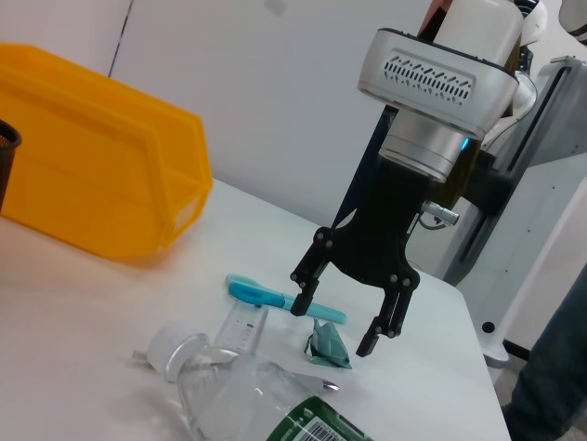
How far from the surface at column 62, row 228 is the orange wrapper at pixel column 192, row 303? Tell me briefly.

I can't see the orange wrapper here.

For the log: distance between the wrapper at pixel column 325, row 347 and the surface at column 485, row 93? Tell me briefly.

Looks like 228 mm.

